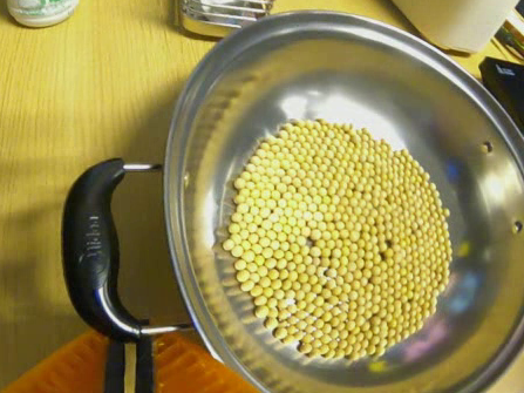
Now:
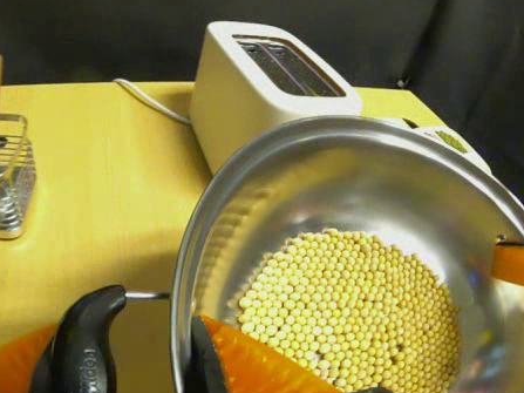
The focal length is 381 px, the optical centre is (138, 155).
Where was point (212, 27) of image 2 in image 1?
out of view
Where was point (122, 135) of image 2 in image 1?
out of view
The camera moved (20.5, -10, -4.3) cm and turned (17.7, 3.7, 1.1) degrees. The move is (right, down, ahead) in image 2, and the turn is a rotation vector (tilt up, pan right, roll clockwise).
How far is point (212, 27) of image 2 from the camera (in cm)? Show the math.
Same point in image 1: out of view, so can't triangulate
Depth ≈ 44.9 cm
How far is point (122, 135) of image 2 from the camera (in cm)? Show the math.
Same point in image 1: out of view, so can't triangulate
Depth ≈ 51.8 cm
